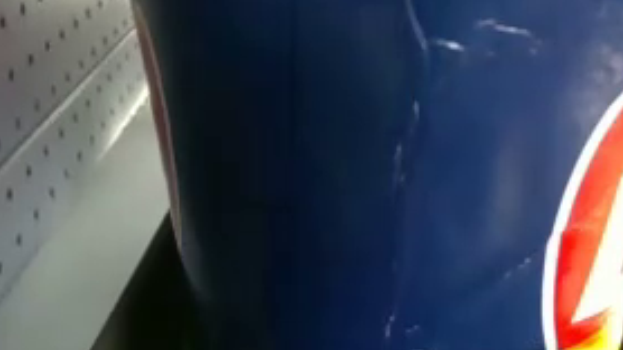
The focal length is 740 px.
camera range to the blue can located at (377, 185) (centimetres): 5
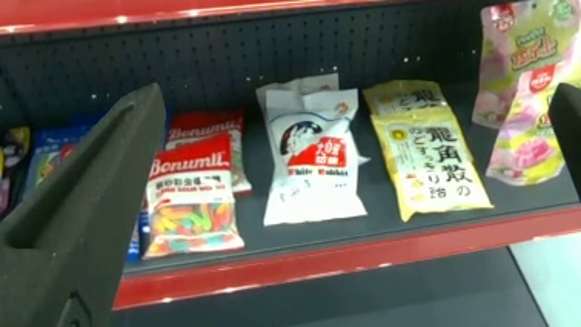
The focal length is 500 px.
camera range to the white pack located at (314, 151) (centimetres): 74
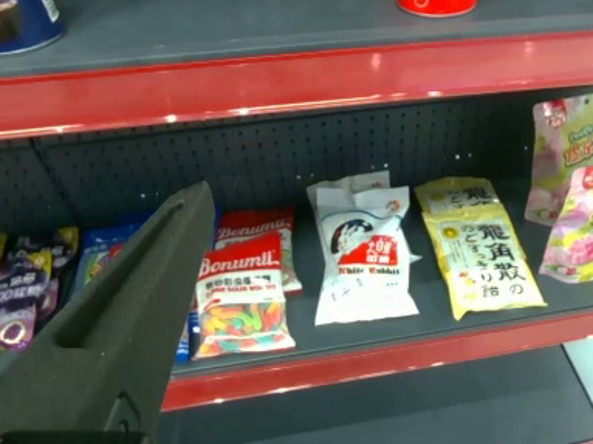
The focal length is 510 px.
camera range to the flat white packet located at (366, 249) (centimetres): 73
